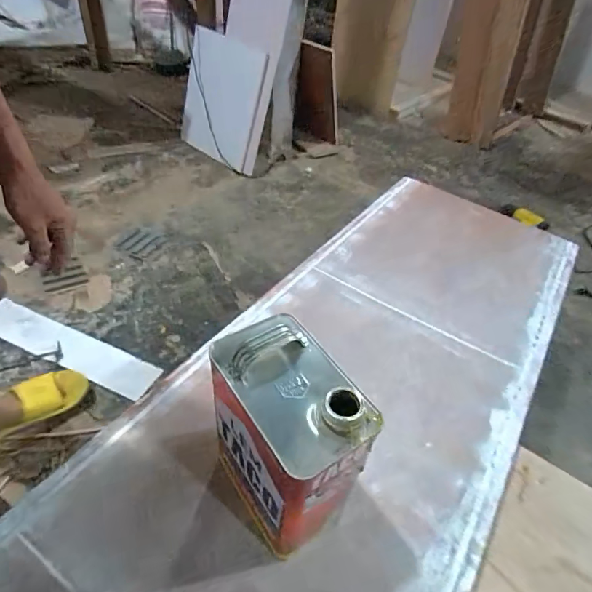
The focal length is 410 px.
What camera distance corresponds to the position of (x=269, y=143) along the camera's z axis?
219.9cm

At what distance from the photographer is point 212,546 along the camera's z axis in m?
0.501

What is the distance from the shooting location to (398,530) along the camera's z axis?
0.533m

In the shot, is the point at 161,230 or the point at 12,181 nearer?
the point at 12,181

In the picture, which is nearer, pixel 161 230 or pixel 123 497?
pixel 123 497

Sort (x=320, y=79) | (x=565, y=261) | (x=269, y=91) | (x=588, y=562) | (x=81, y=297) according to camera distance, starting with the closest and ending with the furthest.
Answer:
(x=588, y=562) → (x=565, y=261) → (x=81, y=297) → (x=269, y=91) → (x=320, y=79)

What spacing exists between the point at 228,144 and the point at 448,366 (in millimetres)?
1676

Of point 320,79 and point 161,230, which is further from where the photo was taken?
point 320,79

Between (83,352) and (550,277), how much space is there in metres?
1.255

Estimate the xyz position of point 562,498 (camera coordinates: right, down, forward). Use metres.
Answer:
(0.401, 0.304, 0.612)

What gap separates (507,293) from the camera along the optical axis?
97.4 cm

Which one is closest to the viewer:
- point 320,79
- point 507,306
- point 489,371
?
point 489,371

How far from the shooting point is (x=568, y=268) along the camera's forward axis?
1.027 meters

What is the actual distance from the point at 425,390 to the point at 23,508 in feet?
1.954

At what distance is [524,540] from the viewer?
0.575 m

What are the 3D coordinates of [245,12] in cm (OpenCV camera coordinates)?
(-22.1, -123.9, 181.8)

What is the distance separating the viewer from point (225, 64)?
6.417 feet

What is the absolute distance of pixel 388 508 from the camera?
551 millimetres

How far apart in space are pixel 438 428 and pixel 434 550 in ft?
0.578

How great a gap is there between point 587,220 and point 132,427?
2566 millimetres

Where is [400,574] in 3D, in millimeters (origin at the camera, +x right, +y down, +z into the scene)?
(127, 338, 495)

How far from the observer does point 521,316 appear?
0.889 m

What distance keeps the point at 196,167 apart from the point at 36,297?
0.988 meters
